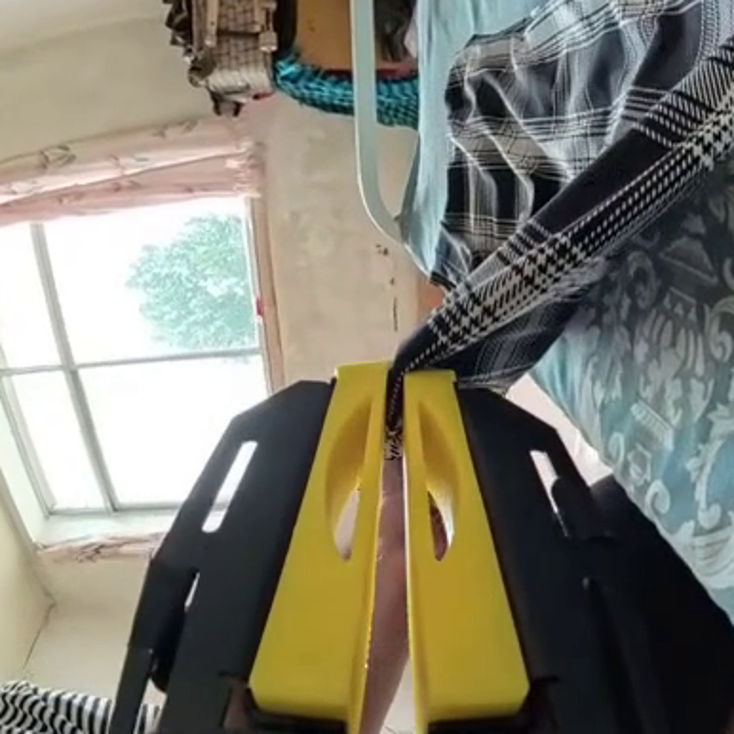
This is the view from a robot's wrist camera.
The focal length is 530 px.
- Next, the distance between the surface at (322, 137) and the surface at (257, 567). I need it in m. No need to be exact.
- 3.6 meters
- Let me know the depth of the surface at (333, 25). I need it in m. No need to be exact.
- 2.3 meters
- Which is the closer of the two, the surface at (257, 567) or the surface at (69, 23)?
- The surface at (257, 567)
- Using depth, how far is the surface at (206, 213) from the surface at (280, 73), in m? No need to be exact.
- 1.4 meters
